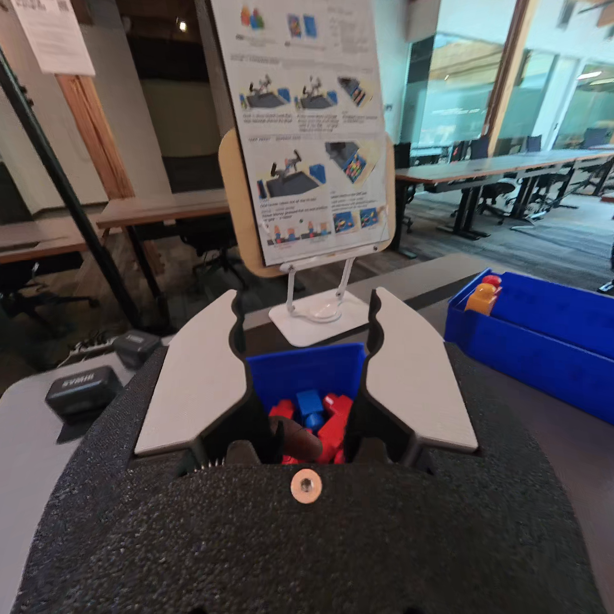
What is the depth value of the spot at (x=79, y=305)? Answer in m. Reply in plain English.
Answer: That's 2.07 m.
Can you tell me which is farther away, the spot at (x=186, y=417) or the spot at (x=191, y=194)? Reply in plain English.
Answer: Probably the spot at (x=191, y=194).
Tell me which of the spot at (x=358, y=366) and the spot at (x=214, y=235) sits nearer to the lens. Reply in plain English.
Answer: The spot at (x=358, y=366) is closest.
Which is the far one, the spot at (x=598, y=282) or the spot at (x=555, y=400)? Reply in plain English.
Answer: The spot at (x=598, y=282), by depth.
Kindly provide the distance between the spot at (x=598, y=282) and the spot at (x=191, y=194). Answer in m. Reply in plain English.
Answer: Somewhere around 3.26 m.
